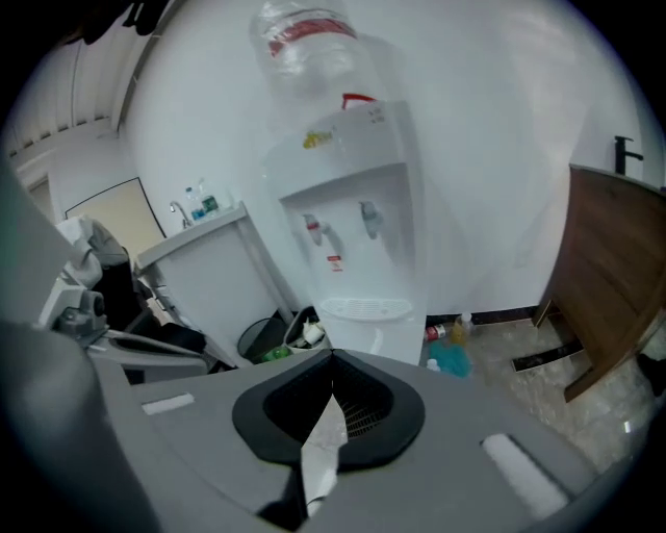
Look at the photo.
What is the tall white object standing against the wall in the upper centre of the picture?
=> It is a water dispenser with a large bottle on top.
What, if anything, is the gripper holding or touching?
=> Nothing that can be clearly seen.
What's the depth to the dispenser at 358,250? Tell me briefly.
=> It's roughly 12.7 in from the lens.
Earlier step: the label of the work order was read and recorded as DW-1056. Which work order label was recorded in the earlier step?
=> The recorded work order label was DW-1056.
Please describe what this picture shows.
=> The picture shows a wide-angle view of a white-walled room with a bottled-water dispenser in the centre, a counter with a tap and bins to the left, a brown wooden piece of furniture to the right, and grey and black equipment in the foreground.
